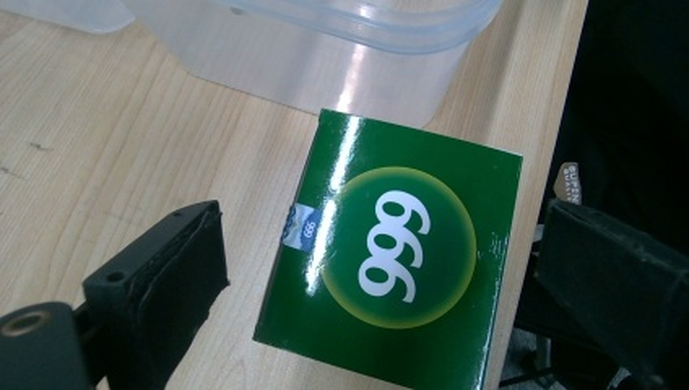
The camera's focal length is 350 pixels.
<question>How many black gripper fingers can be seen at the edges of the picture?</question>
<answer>Two fingers</answer>
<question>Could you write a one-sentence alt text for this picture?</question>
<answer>A robot gripper's black fingers hover on either side of a green 999 box on a wooden table, near a clear plastic container.</answer>
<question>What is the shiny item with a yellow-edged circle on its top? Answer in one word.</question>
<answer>Box</answer>
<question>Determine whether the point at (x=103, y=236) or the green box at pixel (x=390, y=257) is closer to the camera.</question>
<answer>The green box at pixel (x=390, y=257) is nearer the lens.</answer>
